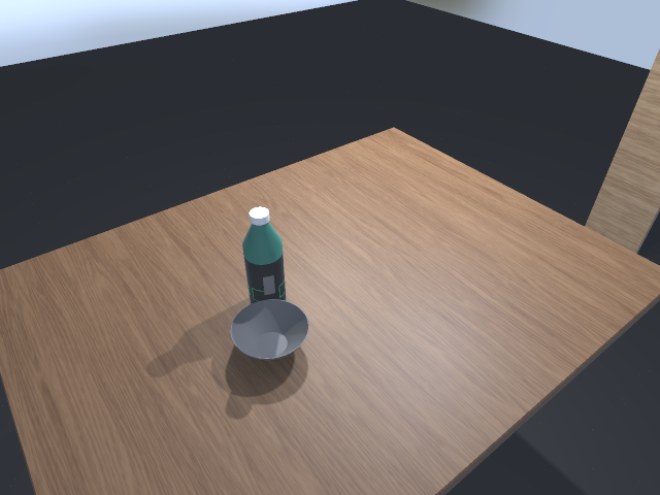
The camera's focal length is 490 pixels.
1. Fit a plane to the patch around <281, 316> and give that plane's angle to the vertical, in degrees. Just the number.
43
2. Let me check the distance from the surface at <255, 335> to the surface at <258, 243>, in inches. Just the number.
6.1
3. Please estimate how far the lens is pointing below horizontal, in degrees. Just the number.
39
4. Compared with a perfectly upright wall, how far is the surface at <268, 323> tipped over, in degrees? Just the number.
47
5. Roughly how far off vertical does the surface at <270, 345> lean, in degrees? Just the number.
90
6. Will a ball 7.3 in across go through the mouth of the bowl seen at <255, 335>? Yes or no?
No
